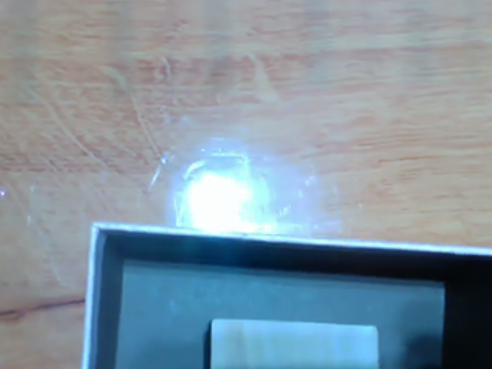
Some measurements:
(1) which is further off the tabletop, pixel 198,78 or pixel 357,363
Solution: Pixel 357,363
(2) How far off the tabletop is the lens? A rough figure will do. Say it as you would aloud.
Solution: Thirty centimetres
